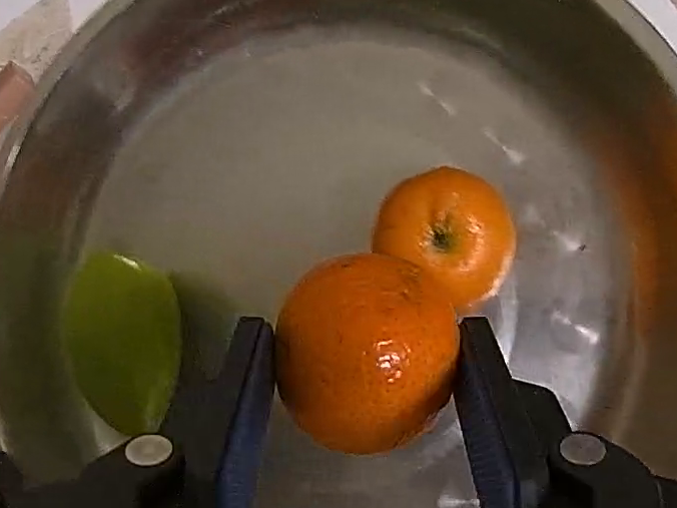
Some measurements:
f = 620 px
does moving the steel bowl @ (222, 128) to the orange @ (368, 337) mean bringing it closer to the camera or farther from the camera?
Closer.
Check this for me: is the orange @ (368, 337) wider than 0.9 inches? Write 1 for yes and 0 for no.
1
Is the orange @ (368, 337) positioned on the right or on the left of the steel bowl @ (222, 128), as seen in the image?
Right.
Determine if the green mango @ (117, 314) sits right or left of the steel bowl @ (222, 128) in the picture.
Left.
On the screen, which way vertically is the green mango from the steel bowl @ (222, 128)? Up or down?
Down.
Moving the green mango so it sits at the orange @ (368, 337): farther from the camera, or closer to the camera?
Closer.
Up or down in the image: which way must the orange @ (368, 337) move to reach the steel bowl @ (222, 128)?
Up.
